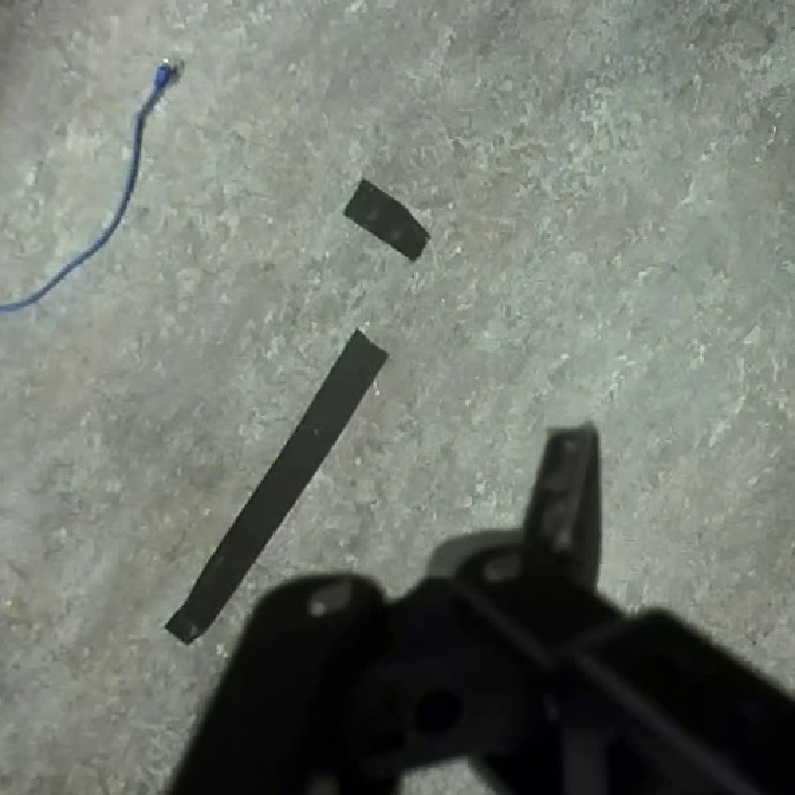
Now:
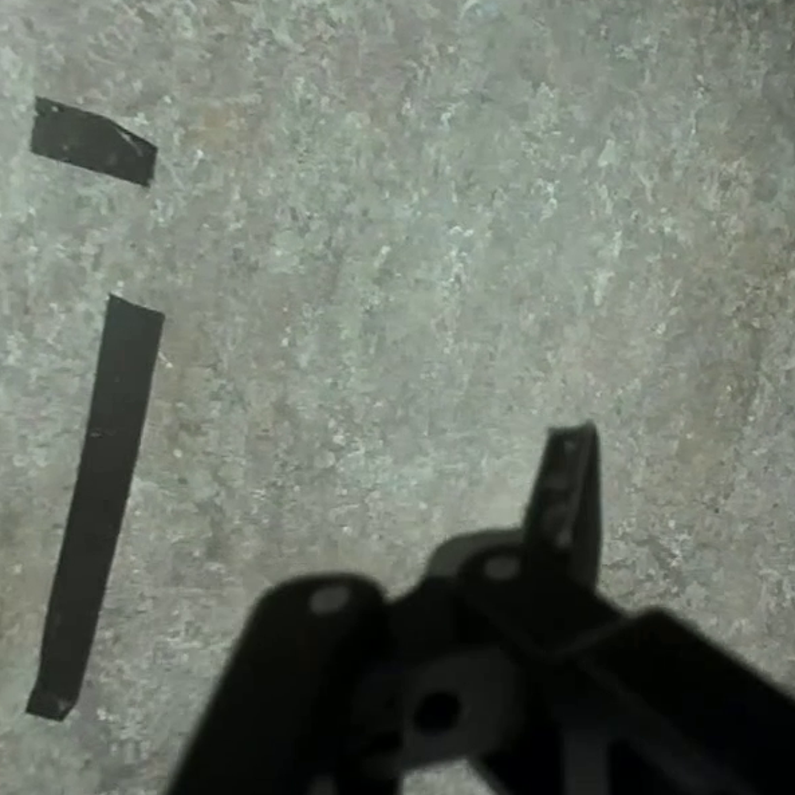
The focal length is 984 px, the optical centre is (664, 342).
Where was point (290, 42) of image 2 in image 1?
[550, 191]
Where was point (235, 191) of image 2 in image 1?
[473, 282]
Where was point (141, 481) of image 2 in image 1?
[322, 474]
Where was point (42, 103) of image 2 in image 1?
[364, 183]
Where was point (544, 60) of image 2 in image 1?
[727, 256]
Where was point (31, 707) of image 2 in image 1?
[170, 624]
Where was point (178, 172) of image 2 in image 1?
[439, 257]
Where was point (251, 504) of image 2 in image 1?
[396, 518]
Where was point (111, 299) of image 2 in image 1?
[356, 333]
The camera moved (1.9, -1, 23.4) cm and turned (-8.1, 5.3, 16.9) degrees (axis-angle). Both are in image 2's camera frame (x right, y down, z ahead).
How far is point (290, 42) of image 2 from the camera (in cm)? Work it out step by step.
Same point in image 1: (550, 191)
Lens distortion: small
Corrected for the turn = (550, 191) rotated by (8.1, -5.3, -16.9) degrees = (391, 98)
Parallax in x = 391 - 290 = 101 px
Pixels from centre = 391 - 664 = -273 px
Depth = (focal length * move right - pixels from centre * move ahead) / parallax = (984 * 1.9 - (-273) * 23.4) / 101 = (1869.6 - (-6388.2)) / 101 = 8257.8 / 101 = 81.8 cm
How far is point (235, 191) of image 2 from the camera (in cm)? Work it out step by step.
Same point in image 1: (473, 282)
Lens distortion: small
Corrected for the turn = (473, 282) rotated by (8.1, -5.3, -16.9) degrees = (344, 214)
Parallax in x = 344 - 235 = 109 px
Pixels from centre = 344 - 664 = -320 px
Depth = (focal length * move right - pixels from centre * move ahead) / parallax = (984 * 1.9 - (-320) * 23.4) / 109 = (1869.6 - (-7488)) / 109 = 9357.6 / 109 = 85.8 cm
